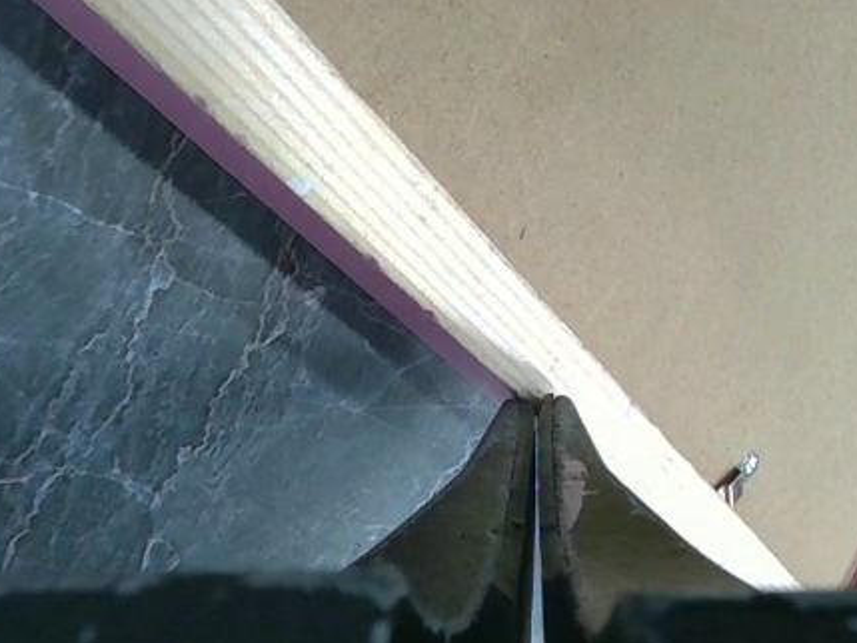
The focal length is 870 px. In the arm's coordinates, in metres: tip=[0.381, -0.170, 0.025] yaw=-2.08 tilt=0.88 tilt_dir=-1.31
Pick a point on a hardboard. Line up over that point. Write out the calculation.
Hardboard: pixel (740, 102)
Spot straight below the gripper: (471, 384)
Error right in the image ~ 0.063 m
Error up in the image ~ 0.048 m
Image right, in the arm's axes = (cos(yaw), sin(yaw)) = (cos(-2.08), sin(-2.08)) = (-0.487, -0.873)
Image up, in the arm's axes = (-sin(yaw), cos(yaw)) = (0.873, -0.487)
Move = error right * image right + error up * image up = 0.063 * (-0.487, -0.873) + 0.048 * (0.873, -0.487) = (0.011, -0.078) m
Goal = tip + move = (0.381, -0.170) + (0.011, -0.078) = (0.392, -0.248) m
Length of the move = sqrt(0.011**2 + (-0.078)**2) = 0.079 m
Lined up to begin with (within 0.02 m)? 0.079 >= 0.02, so no
